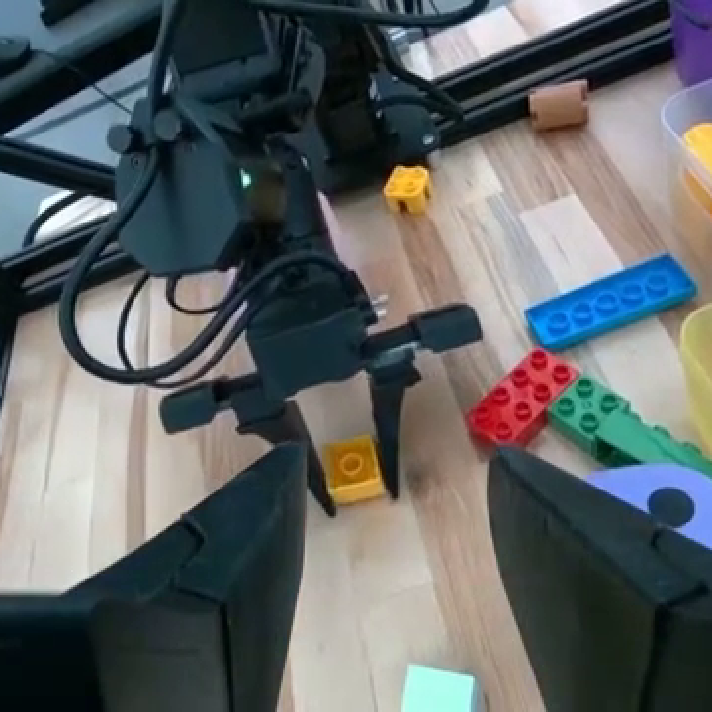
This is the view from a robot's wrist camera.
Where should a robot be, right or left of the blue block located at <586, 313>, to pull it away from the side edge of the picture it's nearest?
left

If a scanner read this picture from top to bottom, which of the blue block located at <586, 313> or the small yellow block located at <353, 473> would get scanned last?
the small yellow block

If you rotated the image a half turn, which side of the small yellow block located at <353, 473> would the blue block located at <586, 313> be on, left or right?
left

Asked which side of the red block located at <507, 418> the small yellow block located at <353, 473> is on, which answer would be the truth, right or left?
left

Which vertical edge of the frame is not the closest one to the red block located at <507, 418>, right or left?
left

